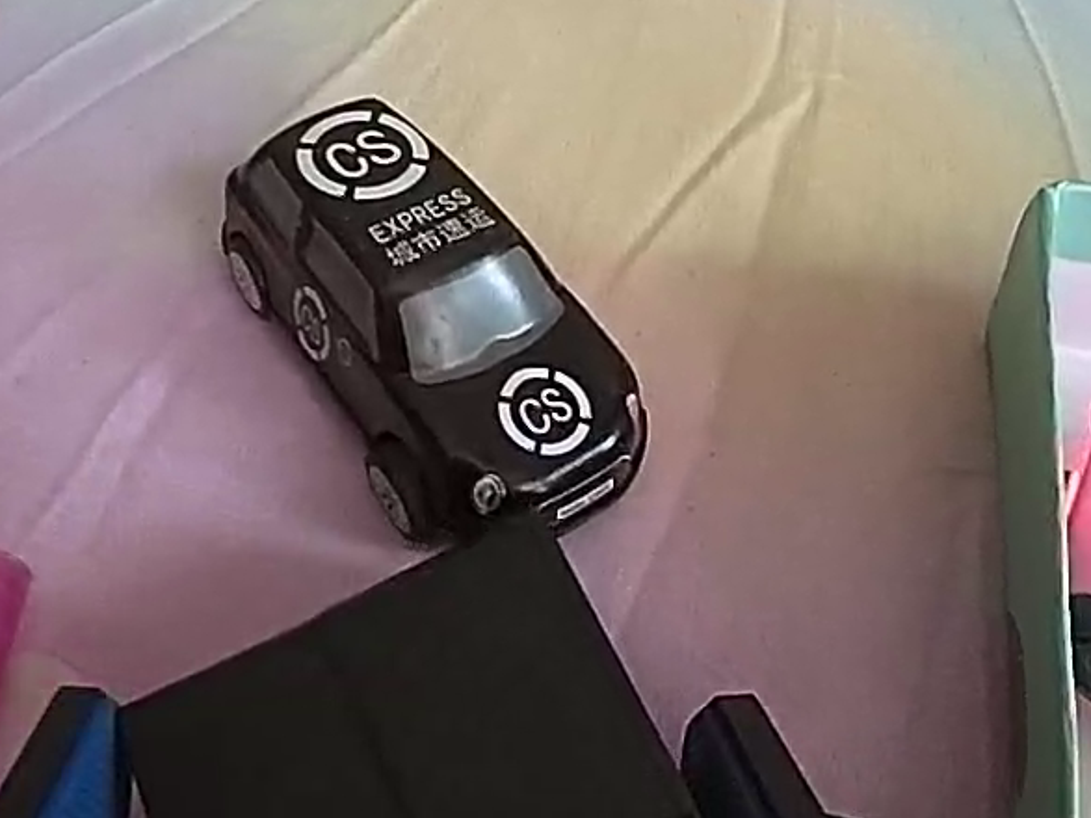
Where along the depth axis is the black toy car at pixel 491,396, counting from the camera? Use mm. The black toy car at pixel 491,396 sits about 139 millimeters away.
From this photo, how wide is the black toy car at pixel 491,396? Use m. About 0.033 meters, judging by the image.
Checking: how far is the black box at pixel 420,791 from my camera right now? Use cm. I'd say 10.3 centimeters.
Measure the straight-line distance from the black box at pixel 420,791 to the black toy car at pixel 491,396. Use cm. Around 5.3 centimeters.
